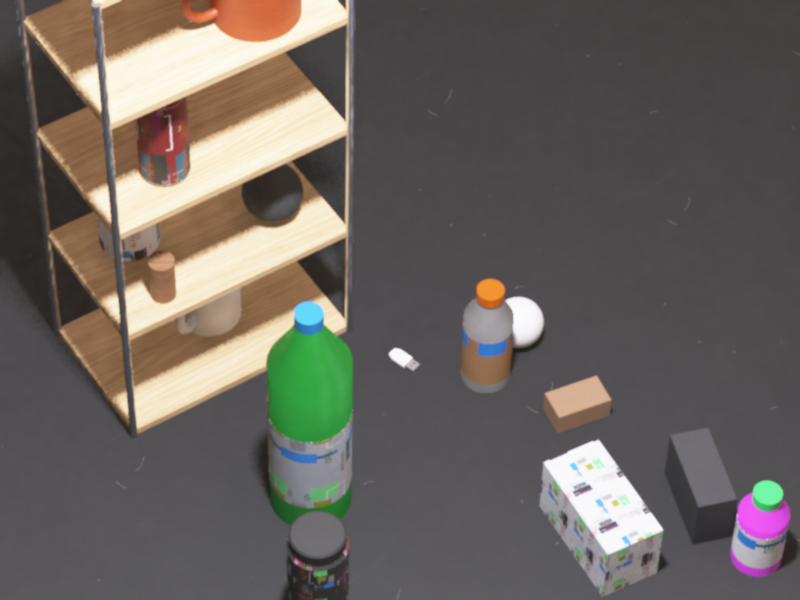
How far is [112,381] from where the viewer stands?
10.632 ft

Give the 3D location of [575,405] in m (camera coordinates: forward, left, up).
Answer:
(3.203, -0.192, -0.115)

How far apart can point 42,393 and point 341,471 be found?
38.1 centimetres

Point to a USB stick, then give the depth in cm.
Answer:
[404, 360], 326.9 cm

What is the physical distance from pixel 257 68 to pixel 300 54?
0.48 metres

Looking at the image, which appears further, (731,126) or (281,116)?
(731,126)

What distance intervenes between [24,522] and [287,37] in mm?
618

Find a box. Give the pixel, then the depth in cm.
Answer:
(700, 486), 308.7 cm

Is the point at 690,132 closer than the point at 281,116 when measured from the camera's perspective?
No

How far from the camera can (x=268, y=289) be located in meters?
3.33

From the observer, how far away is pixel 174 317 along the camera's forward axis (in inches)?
121.99

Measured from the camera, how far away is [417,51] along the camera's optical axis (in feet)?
11.77

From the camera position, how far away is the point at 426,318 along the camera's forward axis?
130.59 inches

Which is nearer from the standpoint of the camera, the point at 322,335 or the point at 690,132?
the point at 322,335

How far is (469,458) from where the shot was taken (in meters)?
3.19

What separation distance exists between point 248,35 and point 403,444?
0.55 m

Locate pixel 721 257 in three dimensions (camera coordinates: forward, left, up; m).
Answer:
(3.383, -0.371, 0.049)

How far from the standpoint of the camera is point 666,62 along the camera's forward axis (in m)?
3.58

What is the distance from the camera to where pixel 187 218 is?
3.18m
